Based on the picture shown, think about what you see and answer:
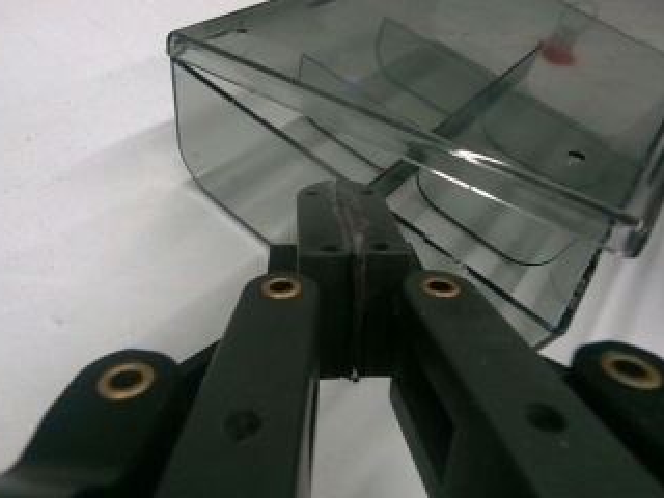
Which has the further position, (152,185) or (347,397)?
(152,185)

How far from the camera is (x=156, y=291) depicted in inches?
5.07

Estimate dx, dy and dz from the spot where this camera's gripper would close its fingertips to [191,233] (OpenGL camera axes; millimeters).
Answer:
(-45, 1, -36)

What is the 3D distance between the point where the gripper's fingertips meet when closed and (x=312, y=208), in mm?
10

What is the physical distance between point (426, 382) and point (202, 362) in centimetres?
3.7

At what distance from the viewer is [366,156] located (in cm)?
18.5

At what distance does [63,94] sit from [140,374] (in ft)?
0.50

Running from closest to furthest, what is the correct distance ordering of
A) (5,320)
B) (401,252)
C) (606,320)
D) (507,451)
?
1. (507,451)
2. (401,252)
3. (5,320)
4. (606,320)

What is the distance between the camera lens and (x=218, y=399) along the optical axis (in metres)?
0.05

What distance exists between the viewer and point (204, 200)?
154 mm

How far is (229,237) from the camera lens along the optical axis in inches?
5.76

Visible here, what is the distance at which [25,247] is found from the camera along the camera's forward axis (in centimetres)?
12.7

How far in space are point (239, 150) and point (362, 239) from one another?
0.06 meters

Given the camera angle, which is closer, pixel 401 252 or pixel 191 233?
pixel 401 252

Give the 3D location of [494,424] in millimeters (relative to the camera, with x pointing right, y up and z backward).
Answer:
(18, -20, -51)

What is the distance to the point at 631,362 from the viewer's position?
0.06 meters

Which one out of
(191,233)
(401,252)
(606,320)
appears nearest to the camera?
(401,252)

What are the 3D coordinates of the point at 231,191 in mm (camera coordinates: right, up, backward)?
(-33, 18, -144)

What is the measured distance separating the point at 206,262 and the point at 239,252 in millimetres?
11

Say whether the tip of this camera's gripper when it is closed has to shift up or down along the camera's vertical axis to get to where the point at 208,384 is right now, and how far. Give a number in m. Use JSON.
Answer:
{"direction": "down", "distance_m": 0.022}

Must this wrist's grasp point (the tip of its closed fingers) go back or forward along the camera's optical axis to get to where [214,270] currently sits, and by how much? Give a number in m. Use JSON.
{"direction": "forward", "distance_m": 0.030}

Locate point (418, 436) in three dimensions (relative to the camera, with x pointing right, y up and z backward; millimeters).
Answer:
(14, -31, -75)

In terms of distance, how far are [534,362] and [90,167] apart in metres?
0.15

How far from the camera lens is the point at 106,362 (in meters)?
0.06

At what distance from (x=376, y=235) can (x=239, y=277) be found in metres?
0.06

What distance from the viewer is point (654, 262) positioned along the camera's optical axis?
7.48 inches

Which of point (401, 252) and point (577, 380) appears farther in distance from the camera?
point (401, 252)
